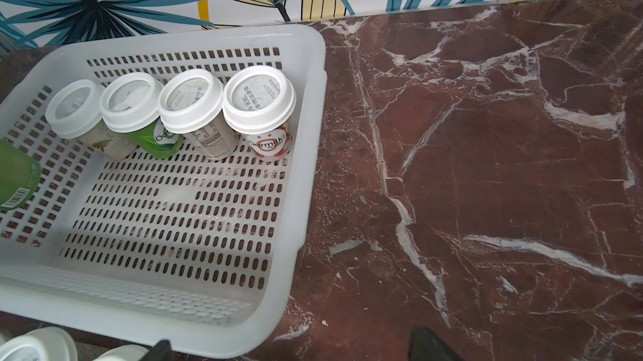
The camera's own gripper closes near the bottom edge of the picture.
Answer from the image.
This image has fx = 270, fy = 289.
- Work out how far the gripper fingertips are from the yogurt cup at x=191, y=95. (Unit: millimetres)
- roughly 266 millimetres
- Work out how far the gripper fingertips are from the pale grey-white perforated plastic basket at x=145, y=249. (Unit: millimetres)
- roughly 262 millimetres
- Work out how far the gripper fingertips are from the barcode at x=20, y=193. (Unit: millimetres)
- roughly 269 millimetres
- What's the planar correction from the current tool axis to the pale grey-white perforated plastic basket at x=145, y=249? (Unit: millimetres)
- 162 millimetres to the left; 105 millimetres down
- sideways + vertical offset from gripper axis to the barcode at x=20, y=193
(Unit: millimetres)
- 229 millimetres to the left; 21 millimetres down
